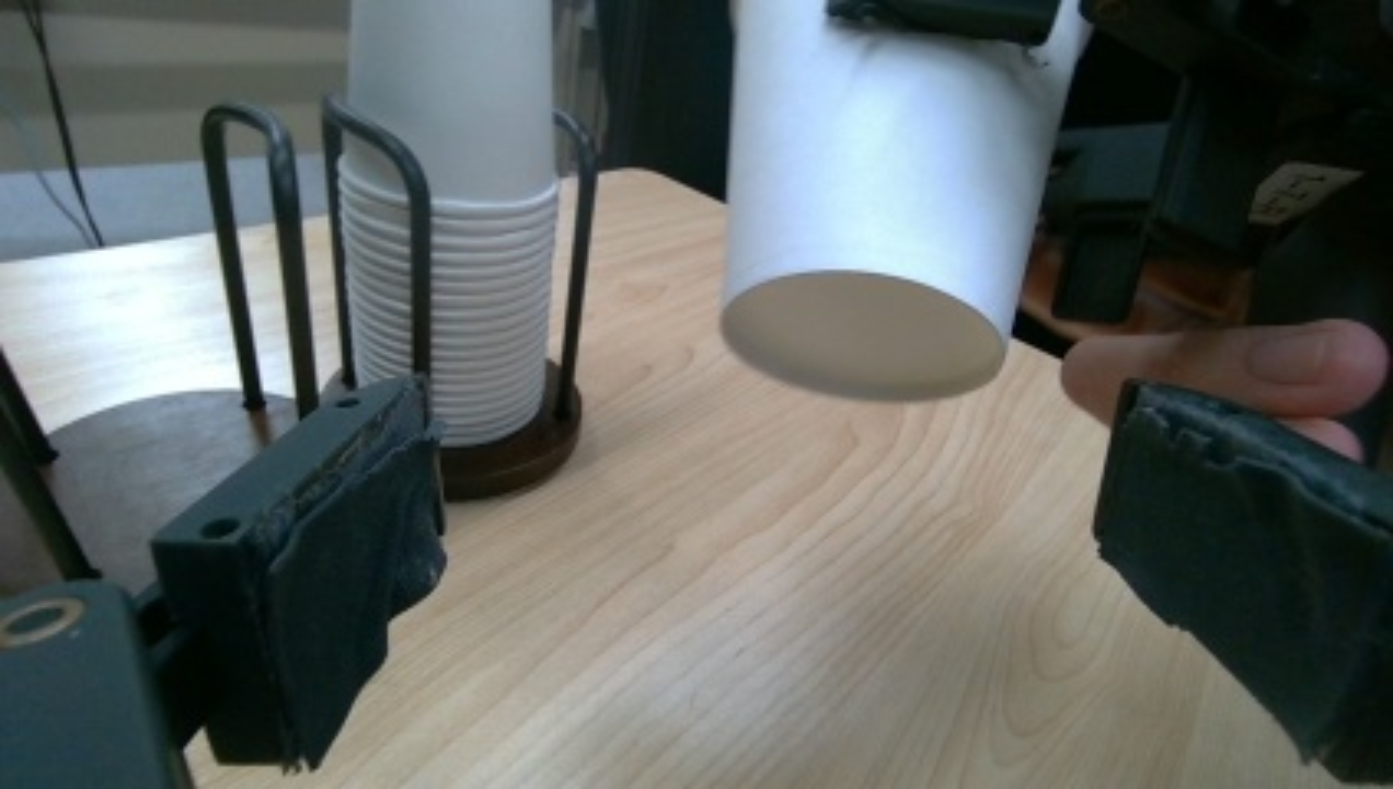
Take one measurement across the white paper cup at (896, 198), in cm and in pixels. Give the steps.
Physical span ≈ 5.4 cm
Edge pixels: (729, 190), (1038, 205)
Span in the image = √((1038 − 729)² + (205 − 190)²) = 309 px
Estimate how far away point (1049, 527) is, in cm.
32.5
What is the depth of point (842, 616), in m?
0.259
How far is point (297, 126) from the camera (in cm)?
140.8
